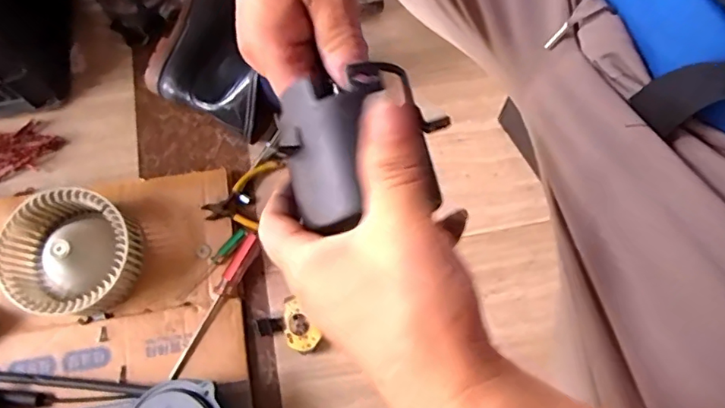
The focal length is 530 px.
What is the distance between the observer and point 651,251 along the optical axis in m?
0.271

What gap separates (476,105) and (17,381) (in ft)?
2.229

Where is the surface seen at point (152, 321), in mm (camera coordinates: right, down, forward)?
(-255, 143, 648)

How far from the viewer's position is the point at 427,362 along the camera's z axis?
18.4 cm

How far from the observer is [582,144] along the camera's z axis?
31.6 centimetres

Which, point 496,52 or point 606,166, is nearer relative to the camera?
point 606,166

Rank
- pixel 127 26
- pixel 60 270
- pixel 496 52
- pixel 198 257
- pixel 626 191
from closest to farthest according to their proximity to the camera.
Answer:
1. pixel 626 191
2. pixel 496 52
3. pixel 60 270
4. pixel 198 257
5. pixel 127 26

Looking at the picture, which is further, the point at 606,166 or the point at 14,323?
the point at 14,323

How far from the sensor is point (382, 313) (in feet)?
0.629

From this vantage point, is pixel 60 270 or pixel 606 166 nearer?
pixel 606 166

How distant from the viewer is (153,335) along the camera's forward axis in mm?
643

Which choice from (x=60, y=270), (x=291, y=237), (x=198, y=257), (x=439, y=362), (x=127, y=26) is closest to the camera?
(x=439, y=362)

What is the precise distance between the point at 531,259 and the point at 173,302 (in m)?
0.454

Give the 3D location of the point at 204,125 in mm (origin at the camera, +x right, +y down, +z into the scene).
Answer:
(-221, -109, 748)

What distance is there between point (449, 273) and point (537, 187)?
1.832 ft

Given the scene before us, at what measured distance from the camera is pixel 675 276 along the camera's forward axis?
0.261 metres

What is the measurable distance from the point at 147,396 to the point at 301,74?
0.480 m

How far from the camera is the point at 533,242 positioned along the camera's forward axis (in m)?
0.683

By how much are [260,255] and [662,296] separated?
507 mm

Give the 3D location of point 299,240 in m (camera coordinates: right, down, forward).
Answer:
(-0.027, 0.016, 0.231)

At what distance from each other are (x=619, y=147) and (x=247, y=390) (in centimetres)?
50.9

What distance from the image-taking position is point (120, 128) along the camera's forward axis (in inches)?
29.86

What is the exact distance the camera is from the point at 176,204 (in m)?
0.690
